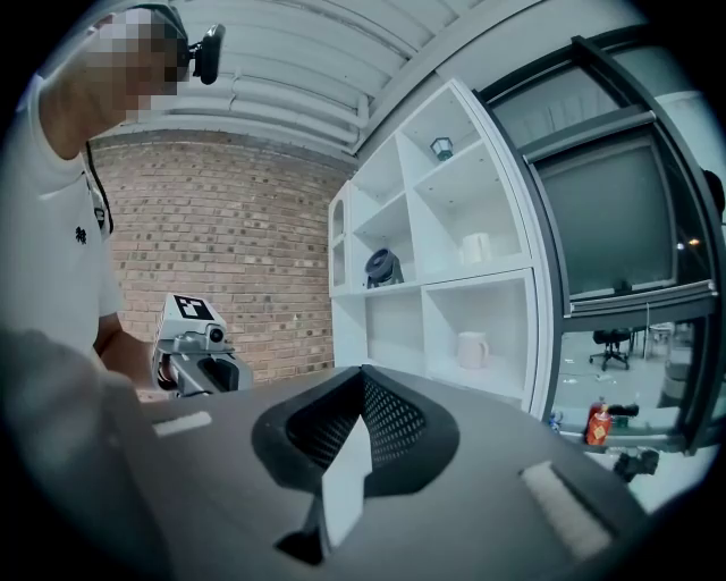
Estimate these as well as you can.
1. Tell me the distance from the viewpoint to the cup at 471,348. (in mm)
~418 mm.
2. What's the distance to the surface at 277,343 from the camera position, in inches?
~39.0 in.
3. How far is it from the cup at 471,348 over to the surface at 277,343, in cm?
~103.9 cm.
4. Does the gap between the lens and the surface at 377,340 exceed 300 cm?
No.
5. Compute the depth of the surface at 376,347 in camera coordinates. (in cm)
~111.7 cm.
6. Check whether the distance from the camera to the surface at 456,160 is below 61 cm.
Yes.
